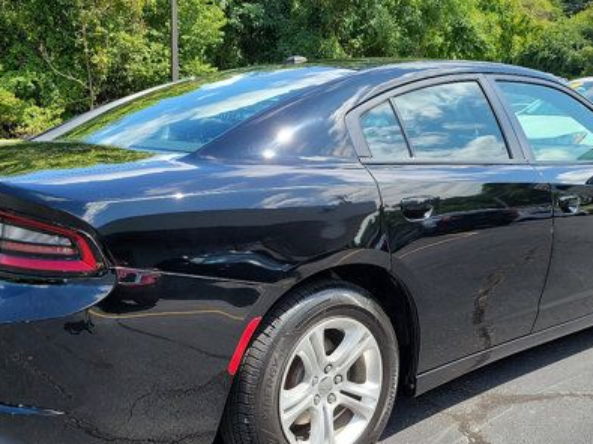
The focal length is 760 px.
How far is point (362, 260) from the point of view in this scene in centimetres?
266

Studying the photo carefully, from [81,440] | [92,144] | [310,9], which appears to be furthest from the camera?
[310,9]

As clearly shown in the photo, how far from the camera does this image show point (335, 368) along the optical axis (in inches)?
106

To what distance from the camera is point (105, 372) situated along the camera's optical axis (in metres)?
2.18

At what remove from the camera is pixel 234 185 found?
7.99 ft

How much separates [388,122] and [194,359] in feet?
4.16

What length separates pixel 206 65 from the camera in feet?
87.1

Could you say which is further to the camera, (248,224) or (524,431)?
(524,431)

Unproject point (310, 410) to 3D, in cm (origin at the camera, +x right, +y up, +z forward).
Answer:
(5, -67, 266)

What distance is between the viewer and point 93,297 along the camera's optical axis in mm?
2127

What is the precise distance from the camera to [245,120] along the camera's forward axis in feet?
9.06

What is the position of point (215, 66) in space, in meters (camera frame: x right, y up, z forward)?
(-3.03, 5.80, 28.80)

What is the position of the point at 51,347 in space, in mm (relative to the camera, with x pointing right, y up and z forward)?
(-685, -351, 2115)

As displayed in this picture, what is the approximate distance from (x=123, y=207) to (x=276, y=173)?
0.58 m

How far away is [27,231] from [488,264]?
183cm

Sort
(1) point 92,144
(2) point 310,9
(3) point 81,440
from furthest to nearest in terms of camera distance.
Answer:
1. (2) point 310,9
2. (1) point 92,144
3. (3) point 81,440

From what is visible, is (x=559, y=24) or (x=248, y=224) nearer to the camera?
(x=248, y=224)

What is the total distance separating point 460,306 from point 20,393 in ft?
5.64

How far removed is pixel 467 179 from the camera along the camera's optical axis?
3077mm

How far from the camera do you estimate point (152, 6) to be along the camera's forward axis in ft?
85.2

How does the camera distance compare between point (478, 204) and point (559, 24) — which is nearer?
point (478, 204)

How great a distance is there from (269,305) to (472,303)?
1.05 metres

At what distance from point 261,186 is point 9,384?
97cm
